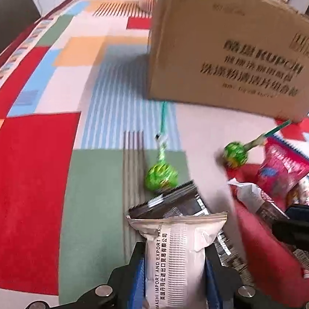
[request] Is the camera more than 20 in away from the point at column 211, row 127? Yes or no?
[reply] no
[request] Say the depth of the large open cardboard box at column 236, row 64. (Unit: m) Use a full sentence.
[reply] In camera coordinates, the large open cardboard box at column 236, row 64 has a depth of 0.222 m.
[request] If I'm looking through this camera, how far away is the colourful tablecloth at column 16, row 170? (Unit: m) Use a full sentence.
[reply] The depth of the colourful tablecloth at column 16, row 170 is 0.186 m.
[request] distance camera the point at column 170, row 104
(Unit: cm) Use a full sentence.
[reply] The point at column 170, row 104 sits 26.7 cm from the camera.
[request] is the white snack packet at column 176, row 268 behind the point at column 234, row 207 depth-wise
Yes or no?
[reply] no
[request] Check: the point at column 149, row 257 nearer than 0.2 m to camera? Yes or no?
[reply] yes
